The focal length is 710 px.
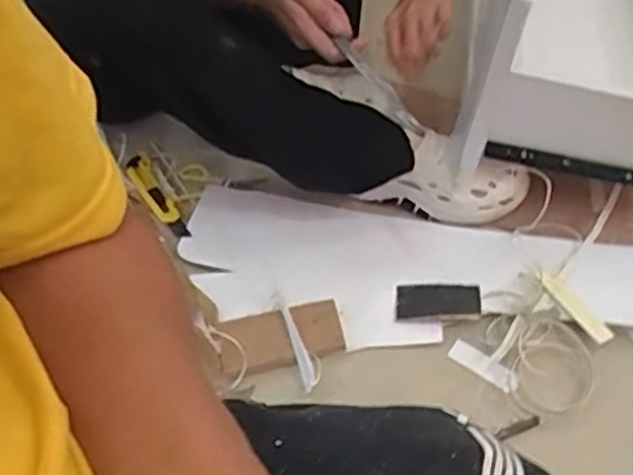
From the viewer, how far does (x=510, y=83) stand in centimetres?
77.9

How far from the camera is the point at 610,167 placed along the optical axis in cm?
82.2

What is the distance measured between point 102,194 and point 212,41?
0.441 m

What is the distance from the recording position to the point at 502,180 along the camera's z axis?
0.876m

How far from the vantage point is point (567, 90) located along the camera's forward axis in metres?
0.772

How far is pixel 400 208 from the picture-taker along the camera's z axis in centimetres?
94.3

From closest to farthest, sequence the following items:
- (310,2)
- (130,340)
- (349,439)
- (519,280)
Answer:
1. (130,340)
2. (349,439)
3. (310,2)
4. (519,280)

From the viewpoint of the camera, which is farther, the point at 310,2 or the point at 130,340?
the point at 310,2

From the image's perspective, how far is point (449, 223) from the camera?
91.9 centimetres

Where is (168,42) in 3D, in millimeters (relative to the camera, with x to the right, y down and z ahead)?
(-146, -197, 756)

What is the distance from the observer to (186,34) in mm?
750

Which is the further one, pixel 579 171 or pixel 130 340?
pixel 579 171

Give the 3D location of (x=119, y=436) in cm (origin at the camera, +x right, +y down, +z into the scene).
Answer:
(-8.4, 8.7, 31.4)

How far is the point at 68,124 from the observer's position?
0.333 m

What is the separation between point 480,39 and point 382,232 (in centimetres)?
26.9

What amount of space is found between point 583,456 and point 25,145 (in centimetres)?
68.5

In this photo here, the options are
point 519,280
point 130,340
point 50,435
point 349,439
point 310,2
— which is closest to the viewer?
point 50,435

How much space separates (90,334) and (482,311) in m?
0.570

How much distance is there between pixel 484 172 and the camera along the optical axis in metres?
0.875

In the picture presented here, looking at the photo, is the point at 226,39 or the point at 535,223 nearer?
the point at 226,39

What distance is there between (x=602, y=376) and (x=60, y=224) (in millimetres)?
649

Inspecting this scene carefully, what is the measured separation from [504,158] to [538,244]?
0.384 ft

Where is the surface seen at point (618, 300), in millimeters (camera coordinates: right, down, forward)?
(361, 76, 804)
